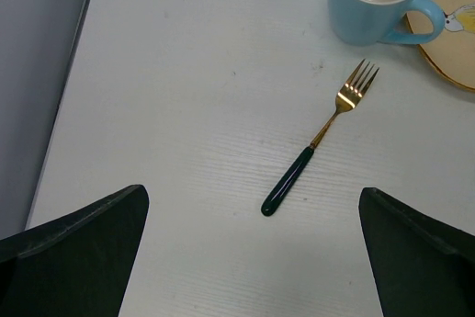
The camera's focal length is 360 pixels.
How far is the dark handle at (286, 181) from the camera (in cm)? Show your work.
Real span: about 8.3 cm
Opposite edges: (264, 214), (310, 147)
Span in the image = sqrt((310 - 264)^2 + (214 - 147)^2) = 81 px
Distance = focal length * real span / span in the image = 360 * 8.3 / 81 = 36.9 cm
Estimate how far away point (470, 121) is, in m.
0.37
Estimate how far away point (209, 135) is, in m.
0.39
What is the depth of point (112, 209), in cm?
11.7
